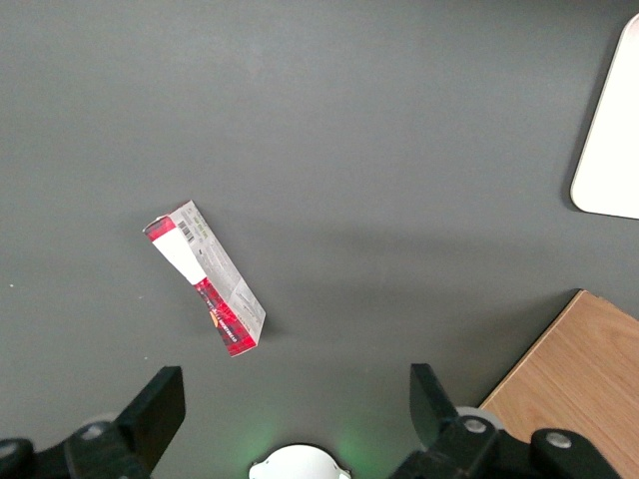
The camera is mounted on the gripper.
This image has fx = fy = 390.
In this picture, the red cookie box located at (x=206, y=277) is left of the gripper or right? left
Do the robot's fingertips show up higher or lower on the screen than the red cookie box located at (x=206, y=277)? lower
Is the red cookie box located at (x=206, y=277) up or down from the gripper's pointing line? down
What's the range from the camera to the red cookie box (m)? 0.499 m
